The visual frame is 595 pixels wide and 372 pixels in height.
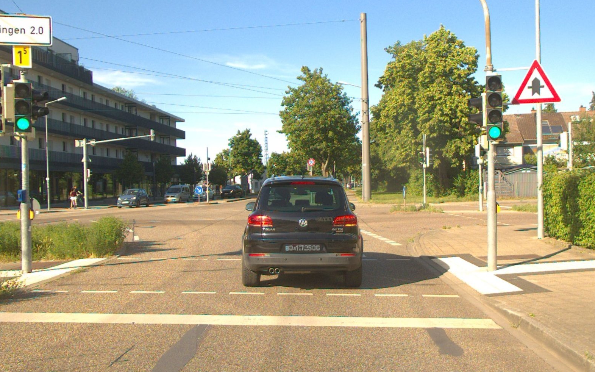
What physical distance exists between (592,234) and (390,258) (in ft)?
13.4

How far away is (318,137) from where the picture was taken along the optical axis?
192 ft

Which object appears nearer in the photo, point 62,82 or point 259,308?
point 259,308

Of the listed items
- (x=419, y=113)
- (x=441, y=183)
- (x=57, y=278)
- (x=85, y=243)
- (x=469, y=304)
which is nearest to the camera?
(x=469, y=304)

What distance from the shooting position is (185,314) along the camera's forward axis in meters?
7.35

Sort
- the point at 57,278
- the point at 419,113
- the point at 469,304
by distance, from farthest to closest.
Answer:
1. the point at 419,113
2. the point at 57,278
3. the point at 469,304

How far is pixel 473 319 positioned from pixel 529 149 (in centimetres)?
5987

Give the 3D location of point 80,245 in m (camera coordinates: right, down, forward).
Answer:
(-4.64, 1.22, 13.25)

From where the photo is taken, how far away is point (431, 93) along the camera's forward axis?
39.9 metres

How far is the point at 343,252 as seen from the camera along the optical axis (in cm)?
853

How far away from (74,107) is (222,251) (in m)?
54.5

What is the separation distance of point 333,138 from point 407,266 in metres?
46.8

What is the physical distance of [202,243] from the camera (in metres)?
16.4

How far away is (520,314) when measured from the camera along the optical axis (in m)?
6.90

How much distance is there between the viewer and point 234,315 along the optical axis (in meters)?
7.21

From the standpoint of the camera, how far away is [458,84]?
41.8 metres

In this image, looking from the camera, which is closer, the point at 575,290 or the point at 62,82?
the point at 575,290

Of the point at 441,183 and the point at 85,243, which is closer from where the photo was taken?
the point at 85,243

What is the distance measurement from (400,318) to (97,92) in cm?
6931

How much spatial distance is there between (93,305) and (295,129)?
51.4 meters

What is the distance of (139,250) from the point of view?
567 inches

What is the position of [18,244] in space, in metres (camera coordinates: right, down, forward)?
(-6.09, 1.21, 13.57)

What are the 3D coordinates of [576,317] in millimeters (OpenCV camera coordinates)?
(3010, 1353, 6499)
